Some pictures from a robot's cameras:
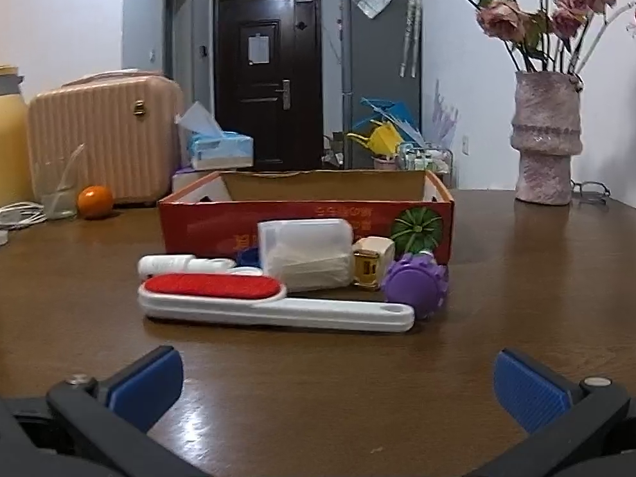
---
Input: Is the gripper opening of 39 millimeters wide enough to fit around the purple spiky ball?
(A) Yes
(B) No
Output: B
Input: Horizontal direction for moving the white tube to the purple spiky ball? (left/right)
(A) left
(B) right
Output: B
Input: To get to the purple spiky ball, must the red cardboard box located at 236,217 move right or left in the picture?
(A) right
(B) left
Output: A
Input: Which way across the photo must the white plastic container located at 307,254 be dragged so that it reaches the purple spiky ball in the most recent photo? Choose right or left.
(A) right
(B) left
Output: A
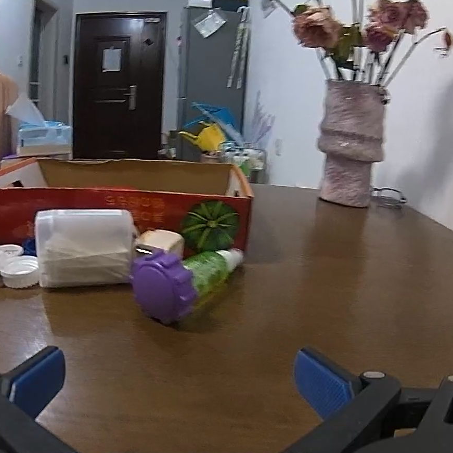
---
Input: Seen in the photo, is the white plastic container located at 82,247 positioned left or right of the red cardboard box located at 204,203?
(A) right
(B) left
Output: B
